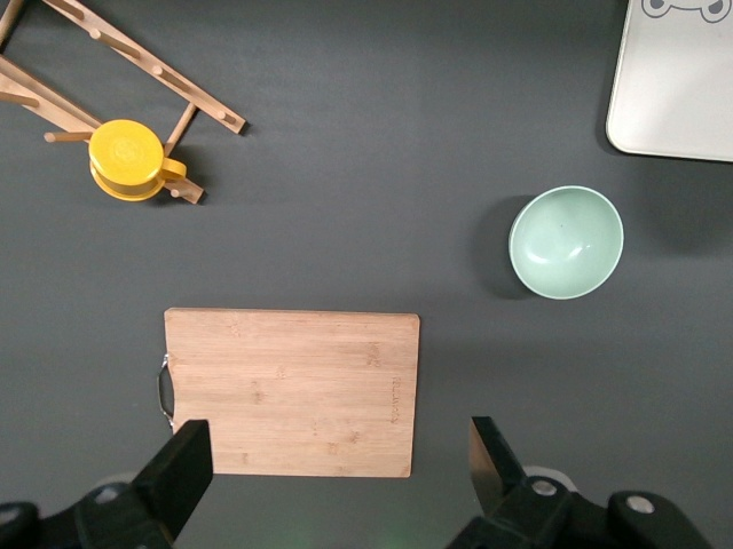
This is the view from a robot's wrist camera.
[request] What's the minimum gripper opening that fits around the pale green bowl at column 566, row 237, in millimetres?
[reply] 133
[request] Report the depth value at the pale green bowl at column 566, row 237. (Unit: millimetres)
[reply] 560
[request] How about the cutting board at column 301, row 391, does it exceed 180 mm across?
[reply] Yes
